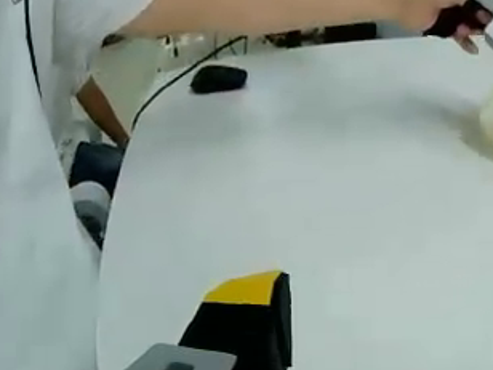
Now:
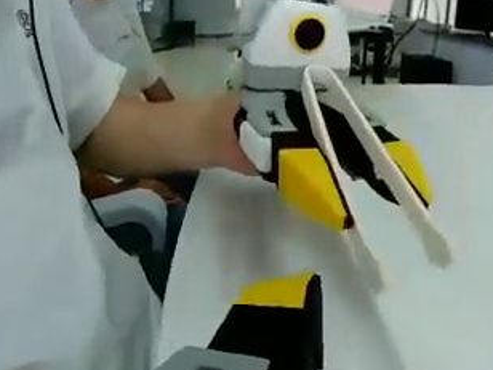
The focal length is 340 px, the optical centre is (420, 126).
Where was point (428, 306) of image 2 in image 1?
[314, 230]
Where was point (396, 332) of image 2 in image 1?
[285, 253]
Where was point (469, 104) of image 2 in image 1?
[378, 57]
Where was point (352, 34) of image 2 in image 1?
hidden
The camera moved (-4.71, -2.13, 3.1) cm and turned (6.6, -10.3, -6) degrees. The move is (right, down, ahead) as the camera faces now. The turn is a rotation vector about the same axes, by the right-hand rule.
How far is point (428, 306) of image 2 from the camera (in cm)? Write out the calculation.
In image 1: (314, 230)
Lens distortion: too large to triangulate
Depth ≈ 19.2 cm
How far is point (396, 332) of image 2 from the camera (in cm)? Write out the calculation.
In image 1: (285, 253)
Lens distortion: too large to triangulate
Depth ≈ 17.0 cm
